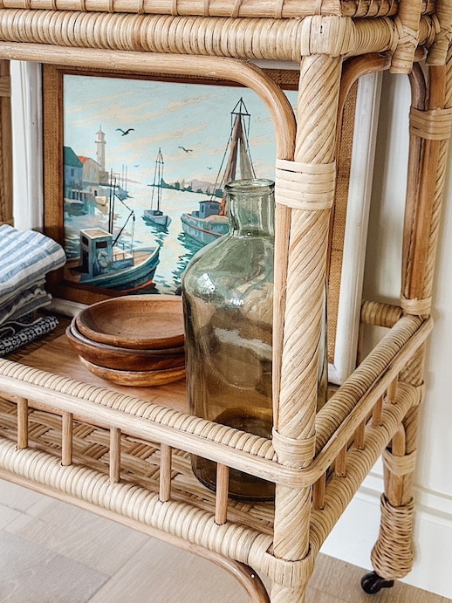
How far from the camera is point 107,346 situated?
0.94m

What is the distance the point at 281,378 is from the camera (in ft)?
2.09

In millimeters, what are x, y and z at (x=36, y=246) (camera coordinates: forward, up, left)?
(1105, 78, 268)

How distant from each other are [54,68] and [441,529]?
823 mm

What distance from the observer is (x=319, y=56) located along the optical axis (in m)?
0.55

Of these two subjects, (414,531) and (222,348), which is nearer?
(222,348)

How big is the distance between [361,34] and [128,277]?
0.64 m

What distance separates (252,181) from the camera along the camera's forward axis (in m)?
0.81

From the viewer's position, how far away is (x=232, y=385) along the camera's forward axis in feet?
2.82

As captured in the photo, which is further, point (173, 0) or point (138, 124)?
point (138, 124)

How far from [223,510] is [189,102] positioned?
1.83 ft

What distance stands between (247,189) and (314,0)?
0.94 ft

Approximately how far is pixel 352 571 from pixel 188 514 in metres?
0.50

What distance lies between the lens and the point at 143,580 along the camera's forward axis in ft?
3.58

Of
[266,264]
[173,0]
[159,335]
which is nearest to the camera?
[173,0]

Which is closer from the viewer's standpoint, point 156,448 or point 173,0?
point 173,0

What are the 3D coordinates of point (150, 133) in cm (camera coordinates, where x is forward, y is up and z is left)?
(107, 23, 10)

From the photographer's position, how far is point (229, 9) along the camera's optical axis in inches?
22.0

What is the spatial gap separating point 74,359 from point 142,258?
0.19 meters

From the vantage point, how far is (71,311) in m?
1.15

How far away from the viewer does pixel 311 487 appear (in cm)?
67

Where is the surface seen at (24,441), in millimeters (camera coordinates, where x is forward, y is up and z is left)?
(803, -139, 203)

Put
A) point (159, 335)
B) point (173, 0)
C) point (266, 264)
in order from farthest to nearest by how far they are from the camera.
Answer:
1. point (159, 335)
2. point (266, 264)
3. point (173, 0)
